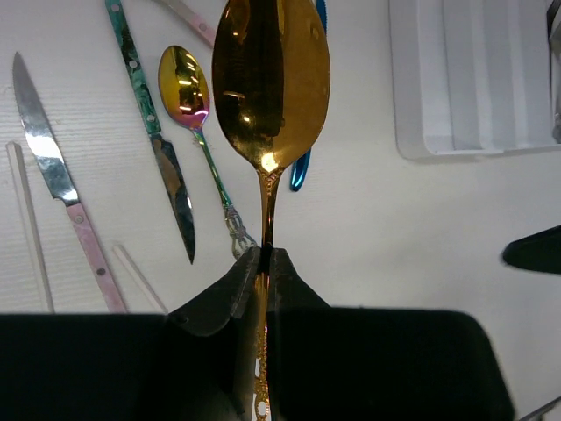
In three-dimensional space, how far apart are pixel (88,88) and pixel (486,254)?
51.5 cm.
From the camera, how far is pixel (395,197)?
40.8 cm.
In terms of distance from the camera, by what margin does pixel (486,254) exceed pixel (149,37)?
18.6 cm.
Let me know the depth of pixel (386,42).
39.5 cm.
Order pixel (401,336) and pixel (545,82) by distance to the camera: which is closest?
Pixel (401,336).
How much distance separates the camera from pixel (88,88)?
27.5 cm.
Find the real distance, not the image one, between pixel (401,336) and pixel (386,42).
43.6 cm.
